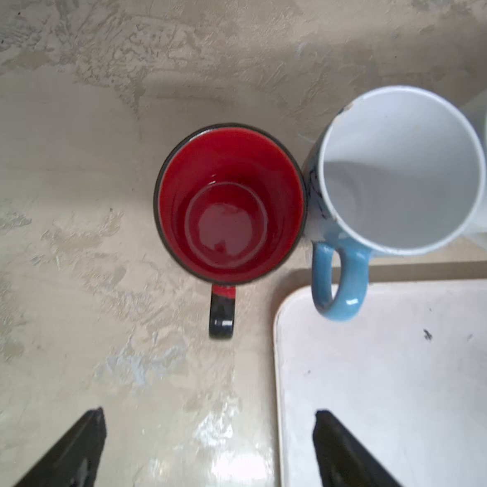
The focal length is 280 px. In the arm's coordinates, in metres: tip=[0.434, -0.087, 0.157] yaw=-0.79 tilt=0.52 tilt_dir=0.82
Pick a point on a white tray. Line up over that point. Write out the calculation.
White tray: at (486, 409)
Where the gripper would land: (215, 313)
Error right in the picture ≈ 0.215 m
Error up in the picture ≈ -0.068 m
Picture right, in the arm's axes = (cos(yaw), sin(yaw)) = (cos(-0.79), sin(-0.79)) = (0.704, -0.710)
Picture up, in the arm's axes = (-sin(yaw), cos(yaw)) = (0.710, 0.704)
Move = error right * picture right + error up * picture up = 0.215 * (0.704, -0.710) + (-0.068) * (0.710, 0.704) = (0.103, -0.201) m
Goal = tip + move = (0.434, -0.087) + (0.103, -0.201) = (0.537, -0.288) m
Length of the move = sqrt(0.103^2 + (-0.201)^2) = 0.226 m
Lined up to begin with (within 0.02 m)? 0.226 >= 0.02, so no
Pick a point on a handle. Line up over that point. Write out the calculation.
Handle: at (339, 308)
Where the gripper would land: (215, 313)
Error right in the picture ≈ 0.066 m
Error up in the picture ≈ 0.019 m
Picture right, in the arm's axes = (cos(yaw), sin(yaw)) = (cos(-0.79), sin(-0.79)) = (0.704, -0.710)
Picture up, in the arm's axes = (-sin(yaw), cos(yaw)) = (0.710, 0.704)
Move = error right * picture right + error up * picture up = 0.066 * (0.704, -0.710) + 0.019 * (0.710, 0.704) = (0.060, -0.033) m
Goal = tip + move = (0.434, -0.087) + (0.060, -0.033) = (0.494, -0.120) m
Length of the move = sqrt(0.060^2 + (-0.033)^2) = 0.068 m
Lined up to begin with (within 0.02 m)? 0.068 >= 0.02, so no
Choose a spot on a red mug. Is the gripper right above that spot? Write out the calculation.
Red mug: at (229, 196)
Where the gripper would land: (215, 313)
Error right in the picture ≈ 0.012 m
Error up in the picture ≈ 0.091 m
Picture right, in the arm's axes = (cos(yaw), sin(yaw)) = (cos(-0.79), sin(-0.79)) = (0.704, -0.710)
Picture up, in the arm's axes = (-sin(yaw), cos(yaw)) = (0.710, 0.704)
Move = error right * picture right + error up * picture up = 0.012 * (0.704, -0.710) + 0.091 * (0.710, 0.704) = (0.073, 0.056) m
Goal = tip + move = (0.434, -0.087) + (0.073, 0.056) = (0.507, -0.031) m
Length of the move = sqrt(0.073^2 + 0.056^2) = 0.092 m
Lined up (within 0.02 m)? 0.092 >= 0.02, so no
